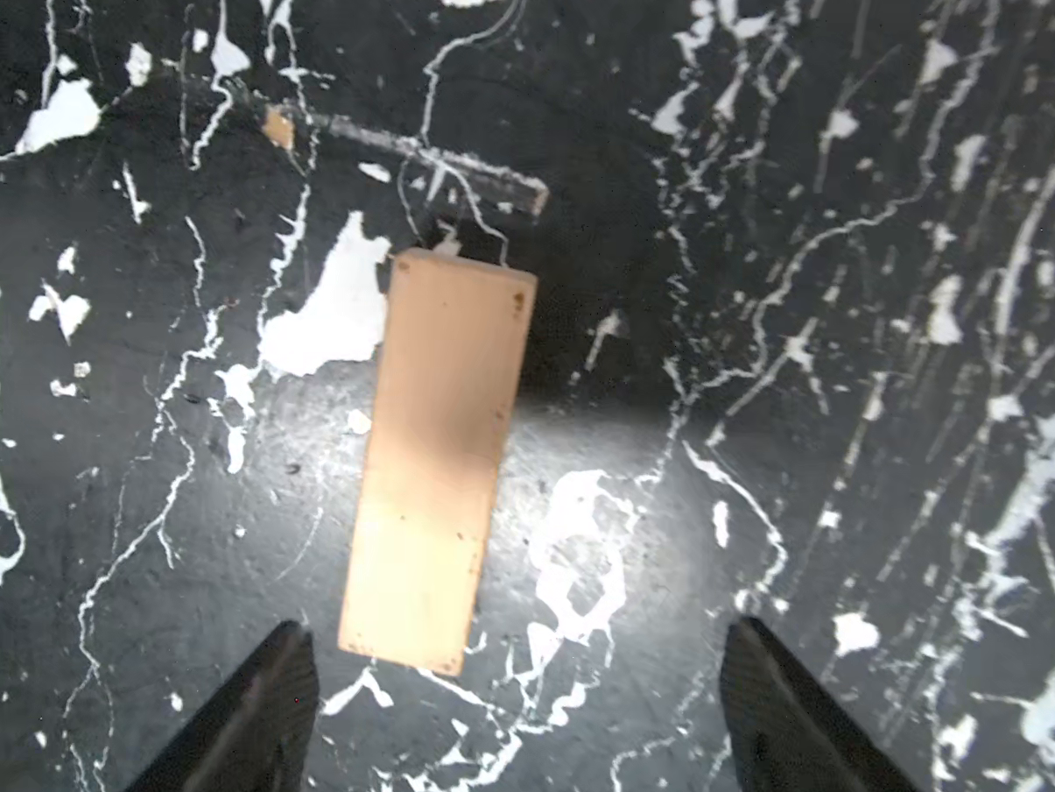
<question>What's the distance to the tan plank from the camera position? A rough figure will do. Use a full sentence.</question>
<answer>The tan plank sits 5 inches from the camera.</answer>
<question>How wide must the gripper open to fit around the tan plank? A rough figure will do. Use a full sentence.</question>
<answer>The tan plank is approximately 1 inch in width.</answer>
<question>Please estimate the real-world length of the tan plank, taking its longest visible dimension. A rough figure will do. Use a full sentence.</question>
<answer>Taking its longest dimension, the tan plank measures about 4 inches.</answer>
